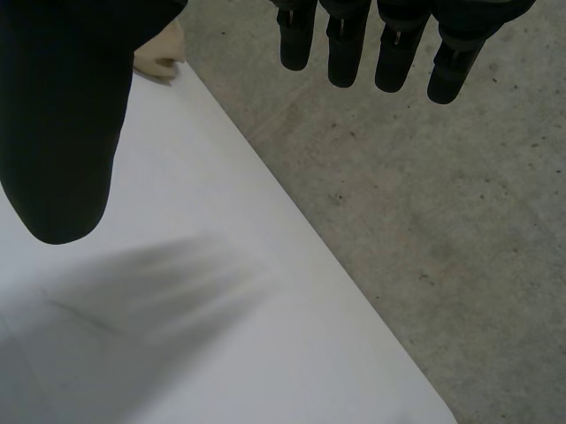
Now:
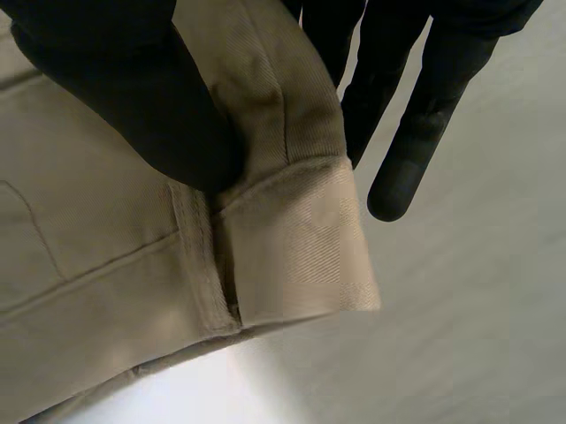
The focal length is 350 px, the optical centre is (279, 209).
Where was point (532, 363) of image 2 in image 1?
out of view
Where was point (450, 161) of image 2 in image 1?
[520, 113]
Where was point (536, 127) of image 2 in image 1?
out of view
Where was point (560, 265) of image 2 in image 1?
out of view
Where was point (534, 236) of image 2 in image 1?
out of view
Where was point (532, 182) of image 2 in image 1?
out of view
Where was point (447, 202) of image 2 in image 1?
[522, 152]
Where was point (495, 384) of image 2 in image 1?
out of view
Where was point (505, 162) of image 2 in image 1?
out of view
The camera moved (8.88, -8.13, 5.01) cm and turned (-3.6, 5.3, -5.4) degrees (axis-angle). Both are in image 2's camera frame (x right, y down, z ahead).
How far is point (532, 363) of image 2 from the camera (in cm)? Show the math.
Same point in image 1: out of view, so can't triangulate
Depth ≈ 51.4 cm
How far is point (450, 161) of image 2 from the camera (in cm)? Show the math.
Same point in image 1: (520, 113)
Lens distortion: small
Without the rotation = (520, 113) rotated by (3.6, -5.3, 5.4) degrees = (487, 116)
Parallax in y = 116 - 161 = -45 px
Pixels from centre = 116 - 209 = -93 px
Depth = (focal length × move down - pixels from centre × move ahead) / parallax = (350 × (-8.13) - (-93) × 5.01) / (-45) = (-2845.5 - (-465.93)) / (-45) = -2379.57 / (-45) = 52.9 cm
